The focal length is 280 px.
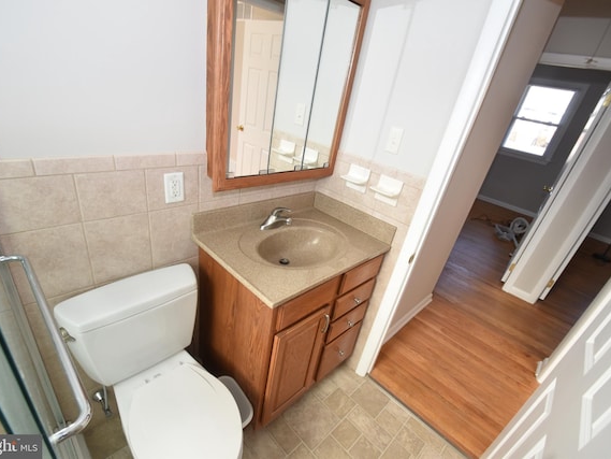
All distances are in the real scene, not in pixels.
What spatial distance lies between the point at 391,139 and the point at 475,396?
1.65 metres

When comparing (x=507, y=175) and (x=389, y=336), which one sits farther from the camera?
(x=507, y=175)

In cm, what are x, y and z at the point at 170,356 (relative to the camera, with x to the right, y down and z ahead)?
(-55, 52, 116)

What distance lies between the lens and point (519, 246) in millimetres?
2622

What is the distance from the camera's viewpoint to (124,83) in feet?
2.78

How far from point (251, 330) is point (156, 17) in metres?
1.07

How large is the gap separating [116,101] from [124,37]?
18cm

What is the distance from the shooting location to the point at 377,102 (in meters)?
1.30

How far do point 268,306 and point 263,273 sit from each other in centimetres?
13

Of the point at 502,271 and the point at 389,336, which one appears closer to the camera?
the point at 389,336

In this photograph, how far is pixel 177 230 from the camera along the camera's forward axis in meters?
1.15

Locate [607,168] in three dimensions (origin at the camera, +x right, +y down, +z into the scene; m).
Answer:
(2.29, -0.46, 2.08)

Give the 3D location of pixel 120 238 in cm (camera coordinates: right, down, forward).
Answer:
(-66, 3, 101)

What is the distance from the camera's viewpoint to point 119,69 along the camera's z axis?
0.83 m

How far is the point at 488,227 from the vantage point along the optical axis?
13.8ft

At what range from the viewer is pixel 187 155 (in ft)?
3.45

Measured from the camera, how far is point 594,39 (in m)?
1.99

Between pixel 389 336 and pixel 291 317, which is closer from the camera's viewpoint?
pixel 291 317

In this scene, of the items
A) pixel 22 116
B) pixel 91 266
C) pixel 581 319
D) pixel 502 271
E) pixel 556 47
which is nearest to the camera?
pixel 22 116

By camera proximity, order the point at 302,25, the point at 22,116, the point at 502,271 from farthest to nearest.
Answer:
the point at 502,271
the point at 302,25
the point at 22,116

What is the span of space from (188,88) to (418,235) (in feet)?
3.60

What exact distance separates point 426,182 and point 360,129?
1.42ft

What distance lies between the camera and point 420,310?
2.34 metres
